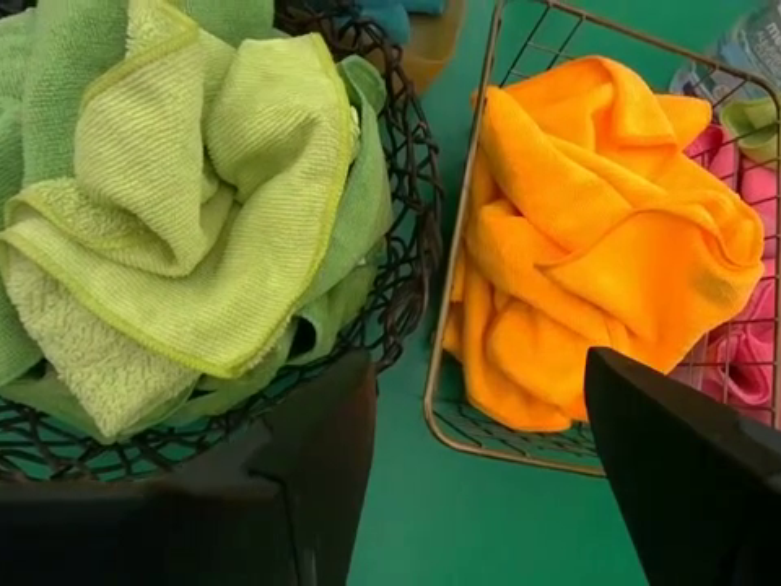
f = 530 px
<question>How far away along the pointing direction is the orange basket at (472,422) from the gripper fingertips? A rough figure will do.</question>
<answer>~0.24 meters.</answer>
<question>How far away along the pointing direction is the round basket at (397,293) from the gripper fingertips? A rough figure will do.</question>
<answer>~0.20 meters.</answer>
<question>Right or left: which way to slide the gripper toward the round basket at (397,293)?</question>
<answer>Left.</answer>
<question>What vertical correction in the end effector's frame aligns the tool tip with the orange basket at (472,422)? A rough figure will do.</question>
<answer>0.17 meters down.</answer>
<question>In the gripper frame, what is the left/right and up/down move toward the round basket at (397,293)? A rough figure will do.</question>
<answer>0.03 meters left and 0.06 meters down.</answer>
